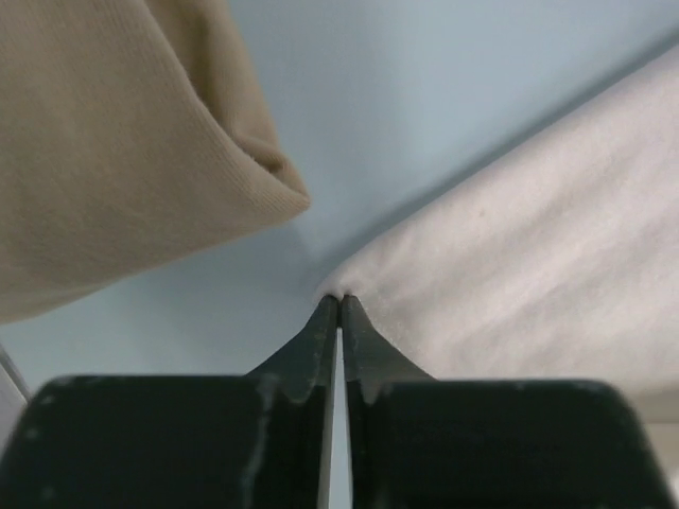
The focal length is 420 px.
Estimate depth: the point at (222, 314). Answer in cm.
Answer:
The depth is 16.1 cm.
Depth of the cream shirt located at (530, 244) from the viewer, in cm?
Answer:
13.5 cm.
What's the length of the vector from the point at (492, 69) to the cream shirt located at (530, 244), in cm?
Answer:
Roughly 5.6 cm.
Find the distance between the point at (154, 250) and the camera. Answer in cm.
Answer:
Estimated at 9.7 cm.
As seen in the photo, which lies farther from the camera: the point at (492, 69) or the point at (36, 375)?
Answer:
The point at (36, 375) is more distant.
